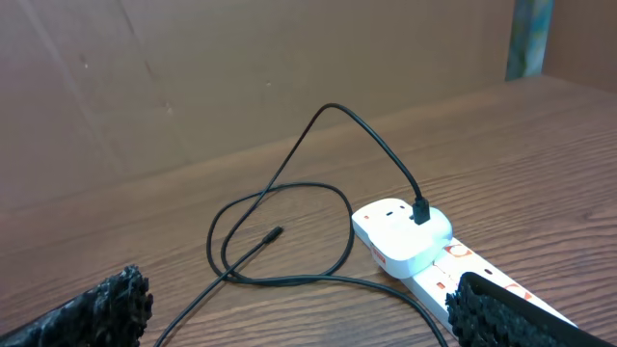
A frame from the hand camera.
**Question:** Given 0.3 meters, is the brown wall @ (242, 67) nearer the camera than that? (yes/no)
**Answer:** no

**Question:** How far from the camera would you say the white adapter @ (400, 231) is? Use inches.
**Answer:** It's 10.7 inches away.

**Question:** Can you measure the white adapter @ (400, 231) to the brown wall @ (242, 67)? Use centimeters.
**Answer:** I get 42.8 centimeters.

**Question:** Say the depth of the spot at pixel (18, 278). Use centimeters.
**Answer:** 43.0 centimeters.

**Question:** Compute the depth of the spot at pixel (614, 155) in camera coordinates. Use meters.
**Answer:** It's about 0.373 meters away.

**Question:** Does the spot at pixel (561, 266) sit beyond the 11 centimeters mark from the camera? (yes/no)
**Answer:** yes

